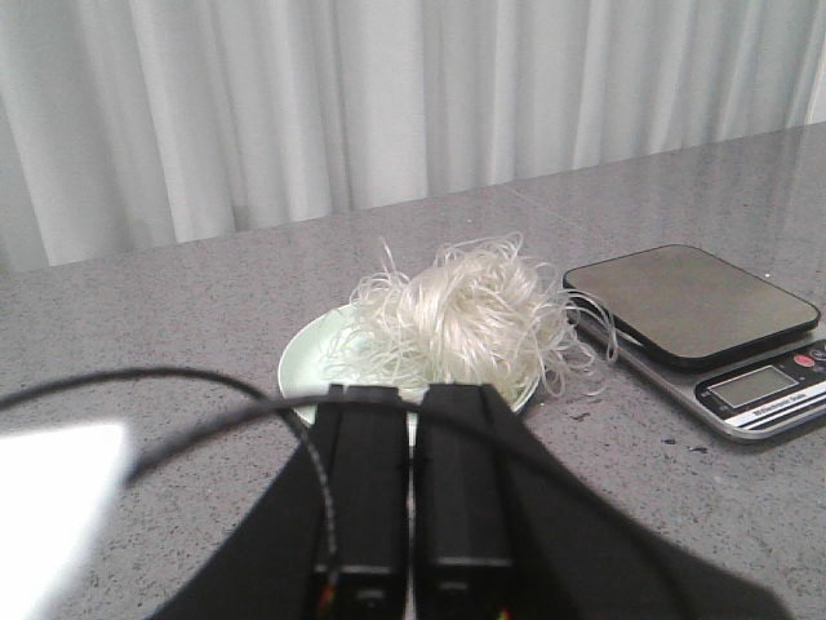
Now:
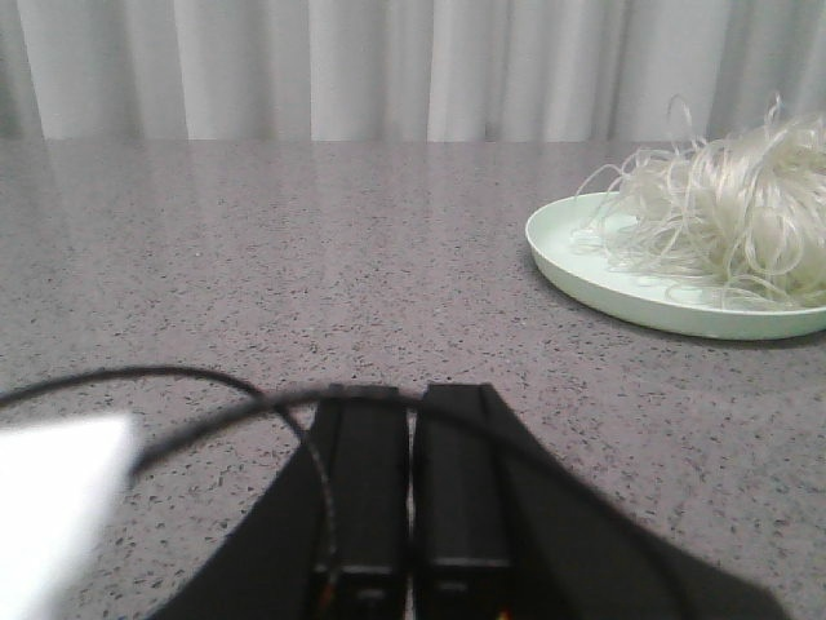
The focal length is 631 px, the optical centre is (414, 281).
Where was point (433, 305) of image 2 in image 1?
[204, 485]
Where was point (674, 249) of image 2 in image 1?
[400, 373]
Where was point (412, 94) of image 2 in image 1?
[149, 201]
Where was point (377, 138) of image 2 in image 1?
[122, 249]
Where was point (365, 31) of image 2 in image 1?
[83, 152]
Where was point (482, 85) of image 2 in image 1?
[218, 183]
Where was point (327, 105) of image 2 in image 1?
[57, 231]
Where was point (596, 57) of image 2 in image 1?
[319, 144]
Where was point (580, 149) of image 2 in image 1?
[323, 230]
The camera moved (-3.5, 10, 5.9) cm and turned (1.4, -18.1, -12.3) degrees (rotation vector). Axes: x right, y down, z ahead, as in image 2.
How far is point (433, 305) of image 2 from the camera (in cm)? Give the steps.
Match in image 1: (204, 485)
Lens distortion: small
With the camera's turn undone = (204, 485) rotated by (-1.4, 18.1, 12.3) degrees = (371, 463)
Parallax in y = 463 - 305 = 158 px
Pixels from centre = 463 - 281 = 182 px
Depth = (focal length · move down - pixels from centre · move ahead) / parallax = (631 · 10 - 182 · 5.9) / 158 = (6310 - 1073.8) / 158 = 5236.2 / 158 = 33.1 cm
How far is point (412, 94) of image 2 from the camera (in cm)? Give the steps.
Match in image 1: (149, 201)
Lens distortion: small
With the camera's turn undone = (149, 201) rotated by (-1.4, 18.1, 12.3) degrees = (381, 192)
Parallax in y = 192 - 94 = 98 px
Pixels from centre = 192 - 281 = -89 px
Depth = (focal length · move down - pixels from centre · move ahead) / parallax = (631 · 10 - (-89) · 5.9) / 98 = (6310 - (-525.1)) / 98 = 6835.1 / 98 = 69.7 cm
